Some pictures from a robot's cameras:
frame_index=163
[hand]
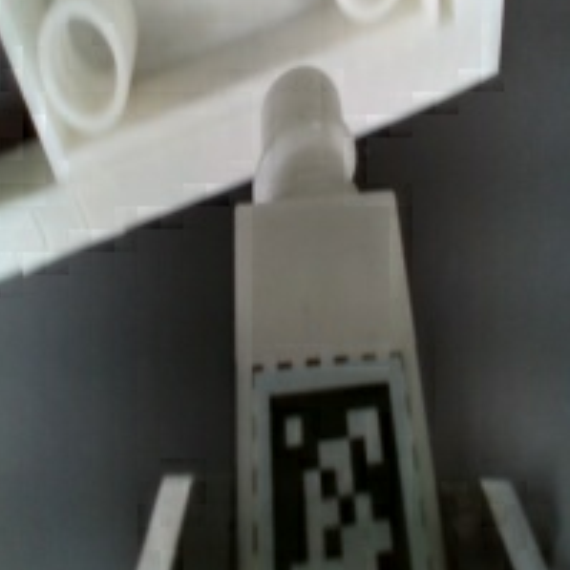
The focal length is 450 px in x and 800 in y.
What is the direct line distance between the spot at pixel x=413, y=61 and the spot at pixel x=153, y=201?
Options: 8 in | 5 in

5 in

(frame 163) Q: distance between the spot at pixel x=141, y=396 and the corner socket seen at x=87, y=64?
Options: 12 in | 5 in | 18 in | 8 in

5 in

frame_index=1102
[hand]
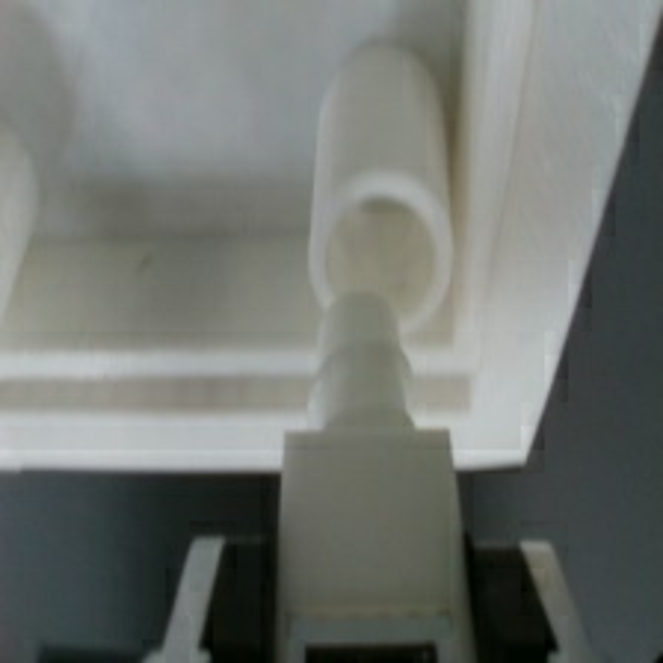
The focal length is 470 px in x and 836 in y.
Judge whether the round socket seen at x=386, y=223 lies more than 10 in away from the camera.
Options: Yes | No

No

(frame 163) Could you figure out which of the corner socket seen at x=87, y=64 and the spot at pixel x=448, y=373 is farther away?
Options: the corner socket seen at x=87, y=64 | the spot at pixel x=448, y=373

the spot at pixel x=448, y=373

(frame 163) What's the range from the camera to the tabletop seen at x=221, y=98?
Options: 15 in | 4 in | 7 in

7 in

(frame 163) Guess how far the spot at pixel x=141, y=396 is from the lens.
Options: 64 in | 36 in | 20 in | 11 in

11 in

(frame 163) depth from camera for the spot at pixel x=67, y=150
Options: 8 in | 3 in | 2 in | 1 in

8 in

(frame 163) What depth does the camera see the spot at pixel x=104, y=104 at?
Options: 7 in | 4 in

7 in

